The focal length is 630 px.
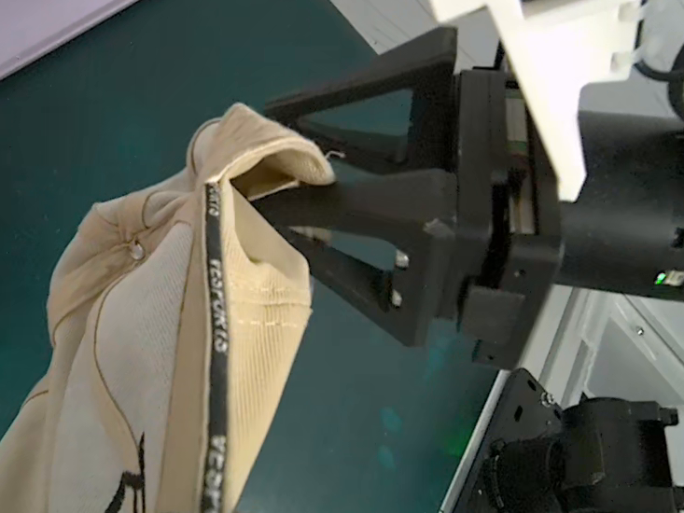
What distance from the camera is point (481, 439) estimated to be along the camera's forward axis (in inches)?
23.06

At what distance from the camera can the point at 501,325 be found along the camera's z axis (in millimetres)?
206

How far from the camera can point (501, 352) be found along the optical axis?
213 mm

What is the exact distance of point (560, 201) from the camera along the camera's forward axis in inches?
8.30

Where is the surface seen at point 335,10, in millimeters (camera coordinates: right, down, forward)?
(-11, -247, 666)

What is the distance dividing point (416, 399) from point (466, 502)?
0.259ft

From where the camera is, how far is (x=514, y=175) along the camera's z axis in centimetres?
21.8

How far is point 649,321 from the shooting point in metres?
0.81

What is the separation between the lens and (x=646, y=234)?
21.8 centimetres

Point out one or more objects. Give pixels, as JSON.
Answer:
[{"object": "cap", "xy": [130, 338]}]

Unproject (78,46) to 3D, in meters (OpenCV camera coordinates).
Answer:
(-0.213, -0.159, 0.464)

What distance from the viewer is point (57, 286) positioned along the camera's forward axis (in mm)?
171
